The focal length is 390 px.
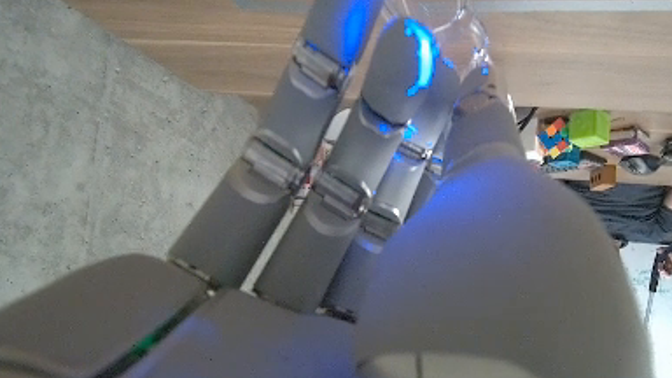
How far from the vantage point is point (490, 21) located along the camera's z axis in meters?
0.407

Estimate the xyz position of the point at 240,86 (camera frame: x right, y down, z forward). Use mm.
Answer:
(-151, -156, 710)

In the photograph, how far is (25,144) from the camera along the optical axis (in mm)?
512

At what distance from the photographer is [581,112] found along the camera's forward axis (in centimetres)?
66.6

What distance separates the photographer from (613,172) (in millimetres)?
950

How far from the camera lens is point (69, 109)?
556 millimetres

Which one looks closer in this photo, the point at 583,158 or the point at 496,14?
the point at 496,14

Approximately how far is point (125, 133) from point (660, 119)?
35.62 inches

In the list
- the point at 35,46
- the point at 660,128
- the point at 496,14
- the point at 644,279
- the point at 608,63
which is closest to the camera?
the point at 496,14

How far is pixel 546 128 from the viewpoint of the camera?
0.720 m

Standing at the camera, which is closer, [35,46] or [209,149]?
[35,46]

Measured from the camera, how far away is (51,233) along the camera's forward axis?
0.540m

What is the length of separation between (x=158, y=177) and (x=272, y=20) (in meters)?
0.335

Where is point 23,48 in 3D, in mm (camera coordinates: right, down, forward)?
(-329, -137, 509)

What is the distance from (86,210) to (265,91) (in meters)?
0.304

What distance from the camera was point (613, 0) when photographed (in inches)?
13.33

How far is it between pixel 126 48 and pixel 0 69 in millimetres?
168

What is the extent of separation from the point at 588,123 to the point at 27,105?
2.657ft

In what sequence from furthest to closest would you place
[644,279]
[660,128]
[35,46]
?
1. [644,279]
2. [660,128]
3. [35,46]

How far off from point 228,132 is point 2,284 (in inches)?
17.84

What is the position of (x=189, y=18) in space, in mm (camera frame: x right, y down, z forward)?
(-166, -185, 522)

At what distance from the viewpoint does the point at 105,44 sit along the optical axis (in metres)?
0.603
